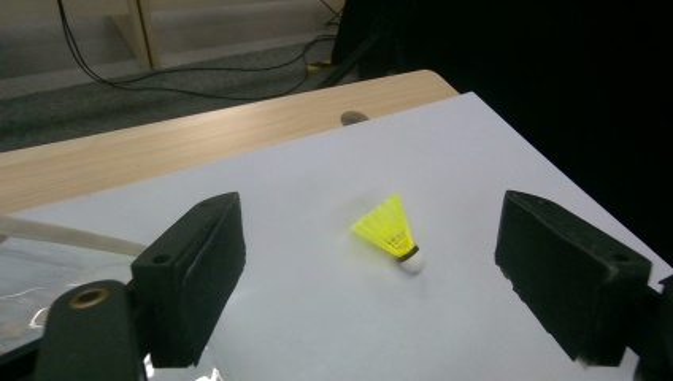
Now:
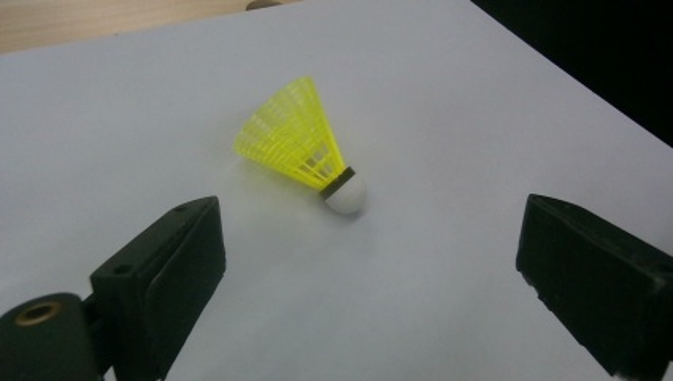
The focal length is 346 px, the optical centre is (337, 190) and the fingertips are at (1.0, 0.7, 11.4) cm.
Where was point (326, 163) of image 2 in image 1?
[403, 242]
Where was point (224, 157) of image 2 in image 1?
[340, 231]
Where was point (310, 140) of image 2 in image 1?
[396, 229]
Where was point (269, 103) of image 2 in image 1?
[377, 209]
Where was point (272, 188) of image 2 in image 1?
[367, 252]
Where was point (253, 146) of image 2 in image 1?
[365, 231]
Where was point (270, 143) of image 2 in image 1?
[375, 230]
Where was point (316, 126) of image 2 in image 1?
[400, 221]
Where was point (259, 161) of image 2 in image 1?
[366, 238]
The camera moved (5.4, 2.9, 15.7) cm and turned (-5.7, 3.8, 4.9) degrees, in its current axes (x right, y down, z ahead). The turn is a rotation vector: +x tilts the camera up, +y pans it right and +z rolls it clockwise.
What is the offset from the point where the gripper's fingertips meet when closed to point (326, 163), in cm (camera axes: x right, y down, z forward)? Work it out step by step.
In image 1: (403, 242)
Lens distortion: small
Corrected for the turn = (403, 242) rotated by (5.7, -3.8, -4.9) degrees = (382, 202)
Shift in x = 382 - 326 = 56 px
Pixels from centre = 382 - 337 = 45 px
Depth = (focal length * move right - pixels from centre * move ahead) / shift = (346 * 5.4 - 45 * 15.7) / 56 = (1868.4 - 706.5) / 56 = 1161.9 / 56 = 20.7 cm
Right of the camera = (x - centre x) * depth / focal length = (326 - 337) * 20.7 / 346 = -0.7 cm
Down from the camera = (y - centre y) * depth / focal length = (163 - 190) * 20.7 / 346 = -1.6 cm
From the fingertips = (right, down, depth) - fingertips = (-0.7, -1.6, 20.7) - (1.0, 0.7, 11.4) = (-1.7, -2.3, 9.3) cm
Would closing now pinch that exact spot? no
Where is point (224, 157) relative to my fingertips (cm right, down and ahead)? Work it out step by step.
In image 1: (340, 231)
Lens distortion: small
Corrected for the turn = (340, 231) rotated by (5.7, -3.8, -4.9) degrees = (319, 197)
Shift in x = 319 - 224 = 95 px
Pixels from centre = 319 - 337 = -18 px
Depth = (focal length * move right - pixels from centre * move ahead) / shift = (346 * 5.4 - (-18) * 15.7) / 95 = (1868.4 - (-282.6)) / 95 = 2151 / 95 = 22.6 cm
Right of the camera = (x - centre x) * depth / focal length = (224 - 337) * 22.6 / 346 = -7.4 cm
Down from the camera = (y - centre y) * depth / focal length = (157 - 190) * 22.6 / 346 = -2.2 cm
From the fingertips = (right, down, depth) - fingertips = (-7.4, -2.2, 22.6) - (1.0, 0.7, 11.4) = (-8.4, -2.9, 11.2) cm
Would closing now pinch that exact spot? no
